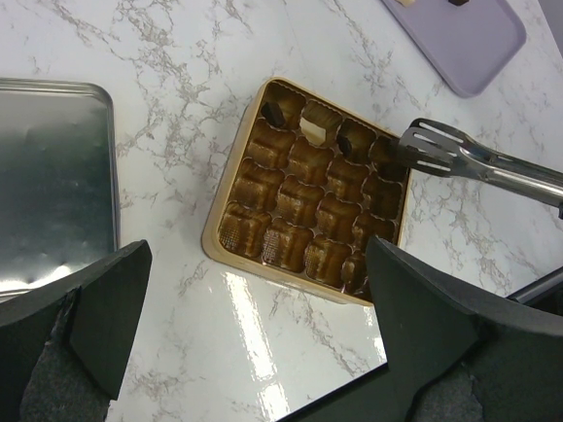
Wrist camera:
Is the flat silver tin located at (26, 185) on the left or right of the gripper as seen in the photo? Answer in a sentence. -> Aligning the TCP with the flat silver tin located at (26, 185) requires a shift to the left.
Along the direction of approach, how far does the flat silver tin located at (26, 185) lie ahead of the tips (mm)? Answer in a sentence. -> Measured along the approach axis, the fingertips are short of the flat silver tin located at (26, 185) by 135 mm.
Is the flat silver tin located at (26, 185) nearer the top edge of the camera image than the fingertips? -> Yes.
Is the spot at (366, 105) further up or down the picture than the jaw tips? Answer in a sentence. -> The spot at (366, 105) is further up in the picture.
